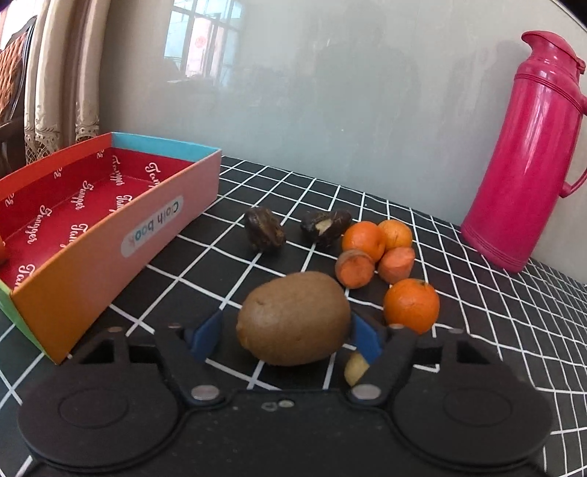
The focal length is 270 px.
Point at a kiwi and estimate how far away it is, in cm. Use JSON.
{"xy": [293, 318], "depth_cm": 12.4}
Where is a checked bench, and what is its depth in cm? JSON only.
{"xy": [477, 312], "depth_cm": 21.6}
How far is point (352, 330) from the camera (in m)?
0.126
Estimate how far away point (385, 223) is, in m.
0.257
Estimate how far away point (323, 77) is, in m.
0.367
